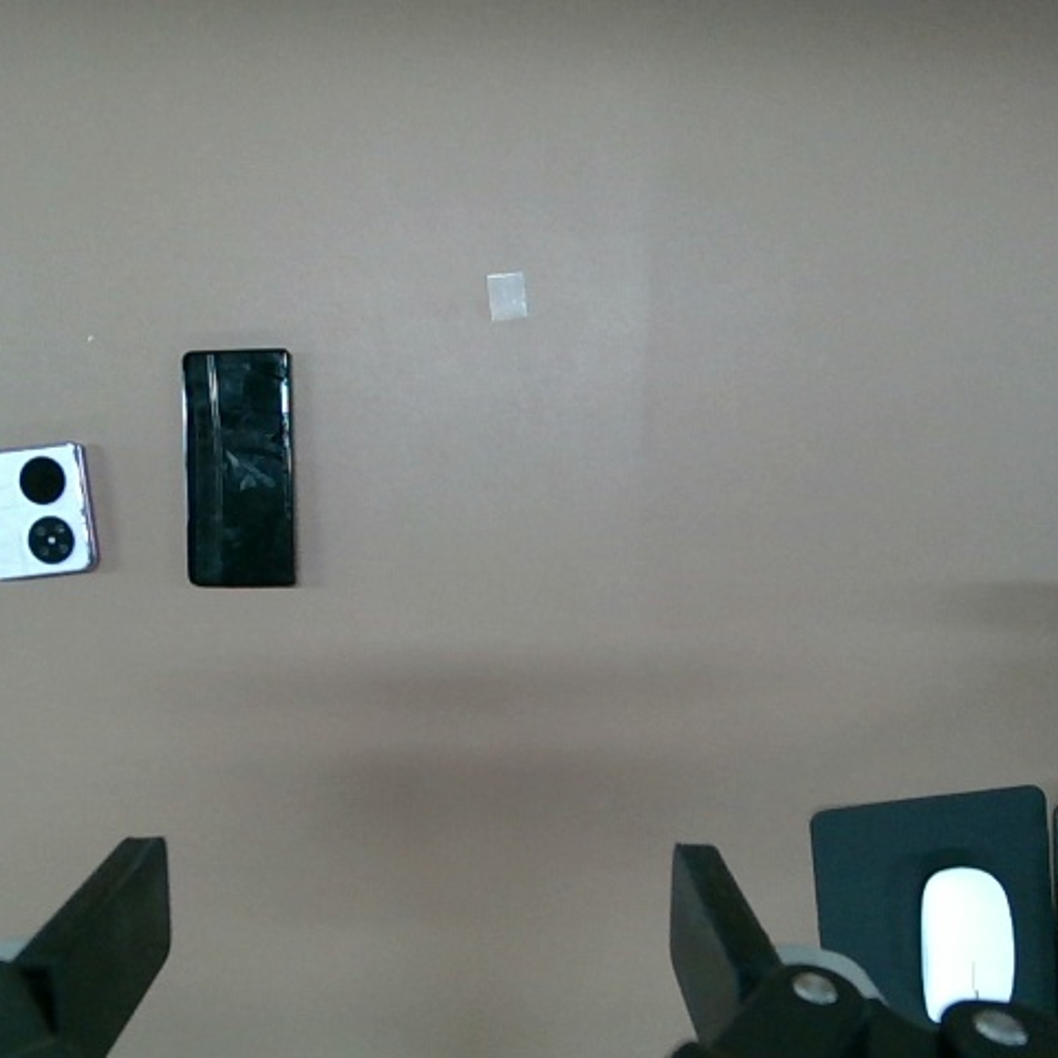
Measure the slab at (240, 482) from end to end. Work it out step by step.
True size: about 15.6 cm
Opposite edges: (237, 352), (243, 587)
Size in pixels = sqrt((243 - 237)^2 + (587 - 352)^2) = 235 px
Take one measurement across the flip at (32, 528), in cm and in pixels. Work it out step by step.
True size: about 8.5 cm
Opposite edges: (23, 448), (38, 575)
Size in pixels = sqrt((38 - 23)^2 + (575 - 448)^2) = 128 px
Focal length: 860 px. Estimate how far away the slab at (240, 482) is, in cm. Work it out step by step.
Depth = focal length * true size / size in pixels = 860 * 15.6 / 235 = 57.1 cm
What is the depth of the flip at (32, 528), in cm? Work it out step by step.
Depth = focal length * true size / size in pixels = 860 * 8.5 / 128 = 57.1 cm
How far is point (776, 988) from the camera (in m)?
0.105
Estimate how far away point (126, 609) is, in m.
0.583
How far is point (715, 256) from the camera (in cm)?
55.6
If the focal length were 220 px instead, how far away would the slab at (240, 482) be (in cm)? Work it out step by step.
Depth = focal length * true size / size in pixels = 220 * 15.6 / 235 = 14.6 cm
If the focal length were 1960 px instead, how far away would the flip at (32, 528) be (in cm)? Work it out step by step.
Depth = focal length * true size / size in pixels = 1960 * 8.5 / 128 = 130.2 cm
